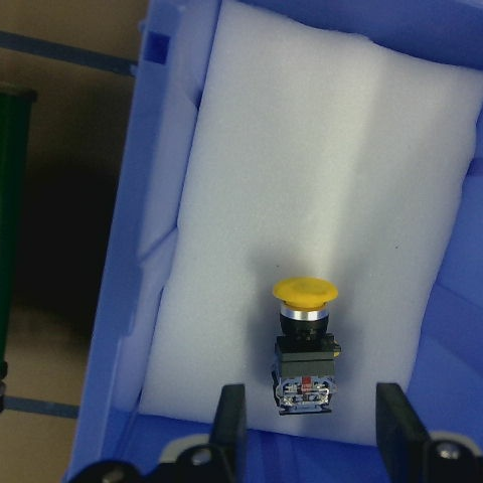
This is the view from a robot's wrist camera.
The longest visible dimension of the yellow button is 0.04 m.
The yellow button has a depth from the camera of 0.27 m.
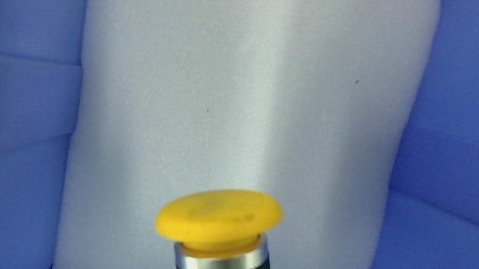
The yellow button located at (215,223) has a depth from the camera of 0.14 m.
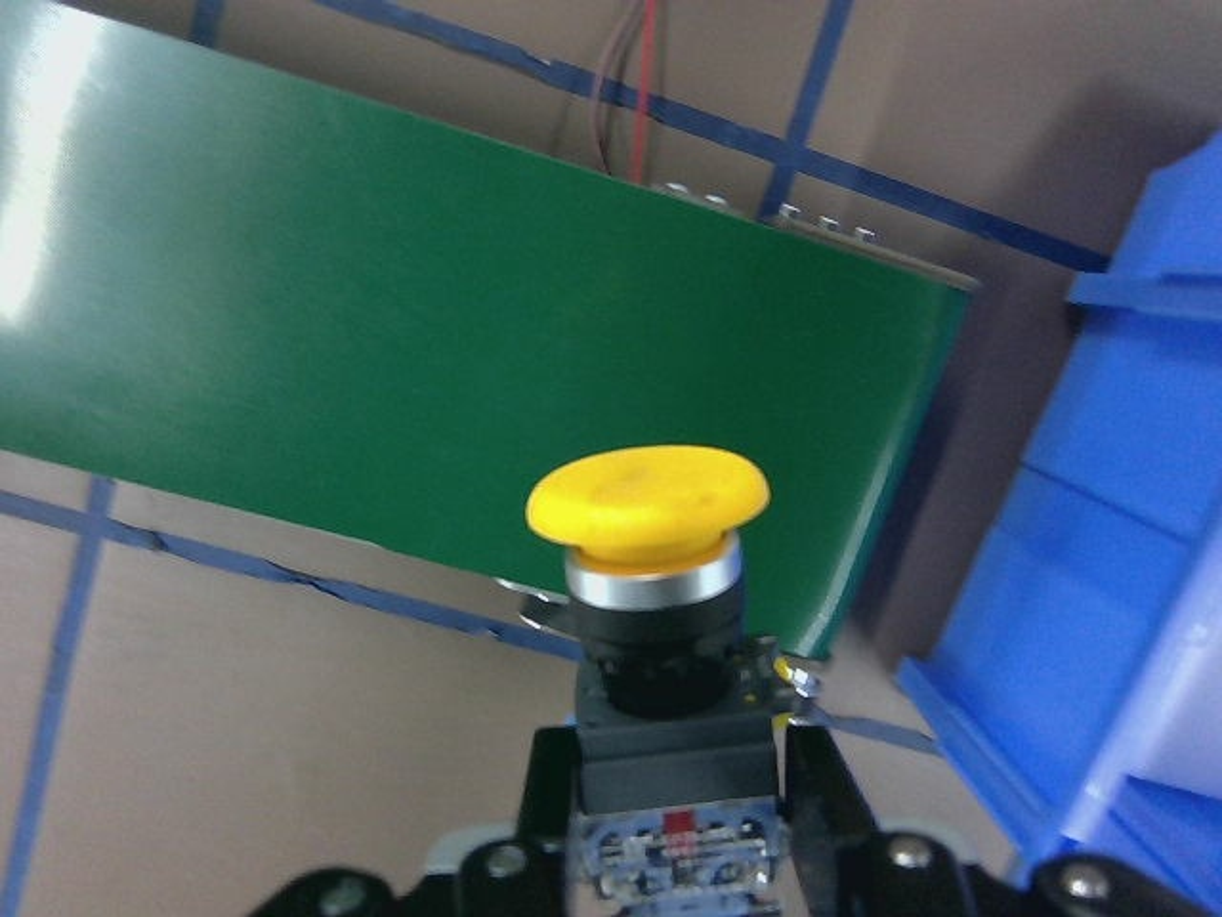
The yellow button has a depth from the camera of 0.14 m.
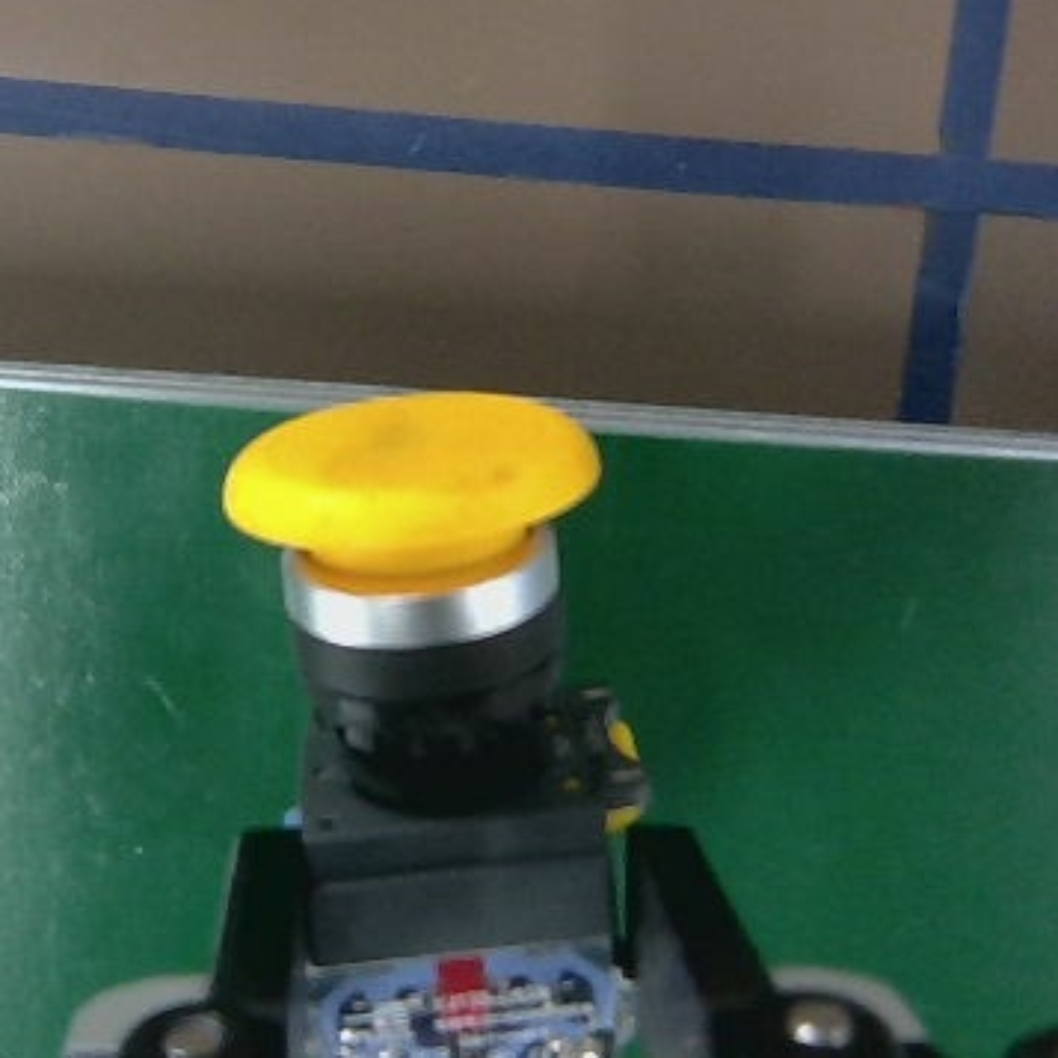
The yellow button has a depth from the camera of 0.14 m.
